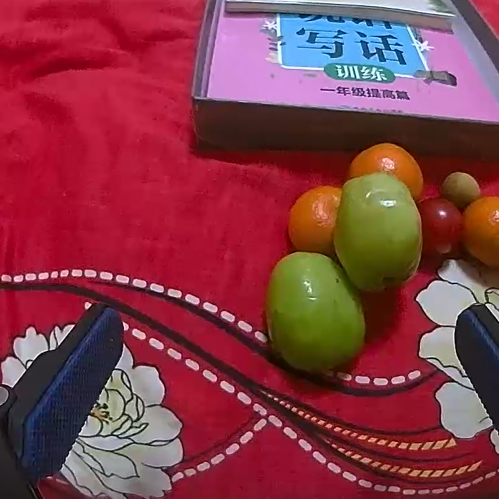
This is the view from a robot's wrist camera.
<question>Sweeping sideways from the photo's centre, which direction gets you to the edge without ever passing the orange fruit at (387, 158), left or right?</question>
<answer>Left</answer>
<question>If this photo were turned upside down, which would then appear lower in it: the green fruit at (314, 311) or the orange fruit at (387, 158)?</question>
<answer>The orange fruit</answer>
